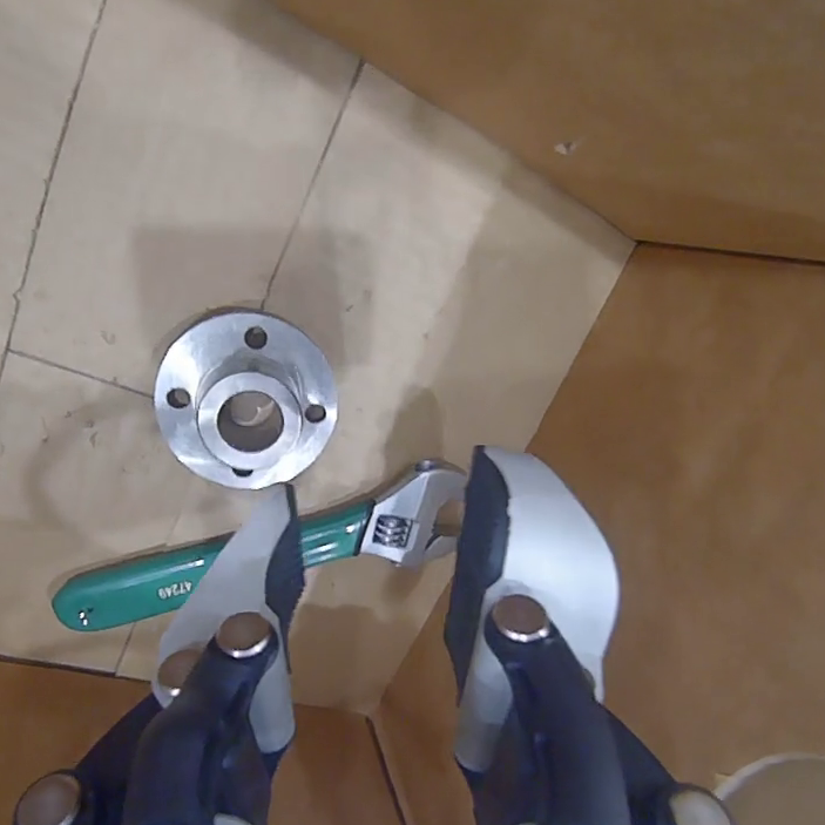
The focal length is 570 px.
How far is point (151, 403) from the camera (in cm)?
18.0
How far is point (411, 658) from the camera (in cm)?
25.5
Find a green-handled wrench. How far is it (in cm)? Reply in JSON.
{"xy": [392, 525], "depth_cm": 21.4}
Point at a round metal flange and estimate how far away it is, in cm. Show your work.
Location: (247, 396)
Edges: (162, 358), (328, 441)
Span in pixels = √((328 − 162)² + (441 − 358)²) = 186 px
True span ≈ 5.6 cm
Distance = focal length × true span / span in pixels = 570 × 5.6 / 186 = 17.2 cm
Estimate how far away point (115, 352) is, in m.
0.170
